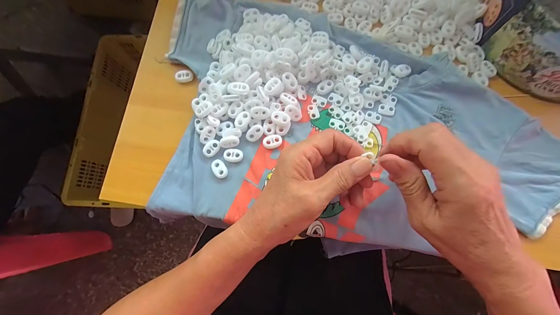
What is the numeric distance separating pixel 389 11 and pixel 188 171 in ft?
1.049

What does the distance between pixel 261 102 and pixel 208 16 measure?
0.147m

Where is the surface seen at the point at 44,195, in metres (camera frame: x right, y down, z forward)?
(-0.798, 0.130, 0.801)

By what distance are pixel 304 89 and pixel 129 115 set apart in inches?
8.74

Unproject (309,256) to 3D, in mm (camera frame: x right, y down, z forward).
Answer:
(49, 168, 402)

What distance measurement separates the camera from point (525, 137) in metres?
0.269

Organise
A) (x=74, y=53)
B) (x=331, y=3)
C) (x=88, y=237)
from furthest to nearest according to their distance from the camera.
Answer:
(x=74, y=53) → (x=88, y=237) → (x=331, y=3)

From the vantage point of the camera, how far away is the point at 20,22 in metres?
1.009

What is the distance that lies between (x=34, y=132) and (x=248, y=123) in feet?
1.962

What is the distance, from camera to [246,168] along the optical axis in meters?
0.276

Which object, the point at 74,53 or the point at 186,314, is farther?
the point at 74,53

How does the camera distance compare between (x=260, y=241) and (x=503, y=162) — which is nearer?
(x=260, y=241)

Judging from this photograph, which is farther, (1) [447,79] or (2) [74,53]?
(2) [74,53]

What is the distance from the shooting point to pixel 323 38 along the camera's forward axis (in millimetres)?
286

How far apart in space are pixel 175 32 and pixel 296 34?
16.0 cm

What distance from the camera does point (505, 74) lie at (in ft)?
0.929

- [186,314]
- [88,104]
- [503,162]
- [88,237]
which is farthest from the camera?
[88,237]

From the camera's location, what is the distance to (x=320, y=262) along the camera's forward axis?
395 mm

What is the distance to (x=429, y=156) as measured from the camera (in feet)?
0.572

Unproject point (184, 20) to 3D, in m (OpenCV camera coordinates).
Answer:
(-0.127, -0.183, 0.316)

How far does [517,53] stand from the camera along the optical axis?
0.260 meters

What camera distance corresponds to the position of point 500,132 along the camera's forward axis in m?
0.271

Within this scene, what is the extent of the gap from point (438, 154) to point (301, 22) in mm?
226
